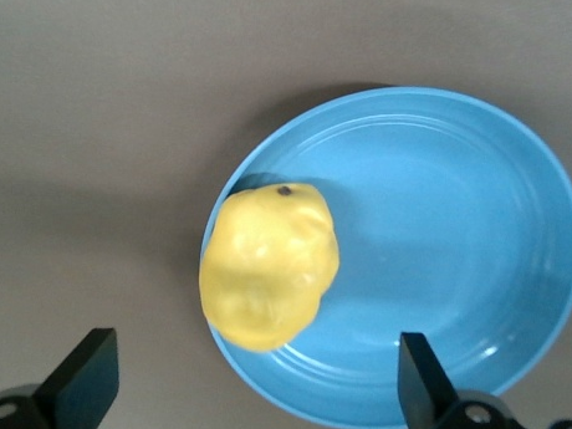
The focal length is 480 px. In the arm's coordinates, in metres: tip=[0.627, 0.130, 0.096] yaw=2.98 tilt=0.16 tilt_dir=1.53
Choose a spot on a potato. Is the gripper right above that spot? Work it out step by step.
Potato: pixel (270, 266)
Going straight down, the gripper lands at: (265, 283)
Error right in the image ≈ 0.002 m
Error up in the image ≈ 0.007 m
Image right, in the arm's axes = (cos(yaw), sin(yaw)) = (cos(2.98), sin(2.98)) = (-0.987, 0.161)
Image up, in the arm's axes = (-sin(yaw), cos(yaw)) = (-0.161, -0.987)
Move = error right · image right + error up · image up = 0.002 · (-0.987, 0.161) + 0.007 · (-0.161, -0.987) = (-0.003, -0.007) m
Goal = tip + move = (0.627, 0.130) + (-0.003, -0.007) = (0.624, 0.123) m
Length of the move = √((-0.003)² + (-0.007)²) = 0.008 m
Lined up (within 0.02 m)? 0.008 < 0.02, so yes
